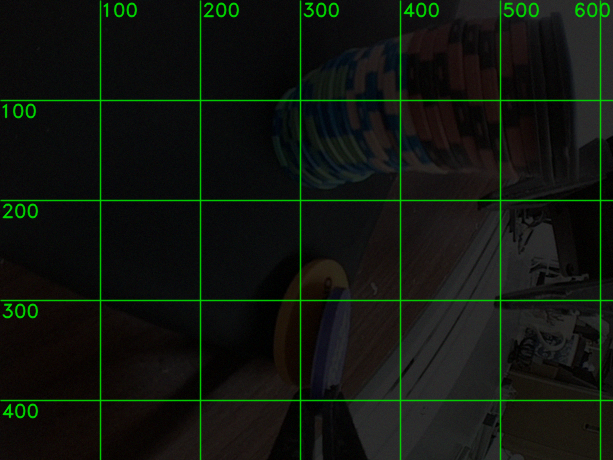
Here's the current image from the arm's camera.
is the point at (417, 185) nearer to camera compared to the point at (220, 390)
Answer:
no
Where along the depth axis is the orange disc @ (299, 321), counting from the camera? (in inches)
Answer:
3.9 in
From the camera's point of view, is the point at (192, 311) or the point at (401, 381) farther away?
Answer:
the point at (401, 381)
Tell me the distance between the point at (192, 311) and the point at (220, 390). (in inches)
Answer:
1.5 in
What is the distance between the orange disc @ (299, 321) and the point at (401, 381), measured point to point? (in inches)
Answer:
5.7 in
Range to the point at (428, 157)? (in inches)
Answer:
2.9 in
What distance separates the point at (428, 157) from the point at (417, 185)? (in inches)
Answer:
4.6 in
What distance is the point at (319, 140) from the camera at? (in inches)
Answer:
3.5 in
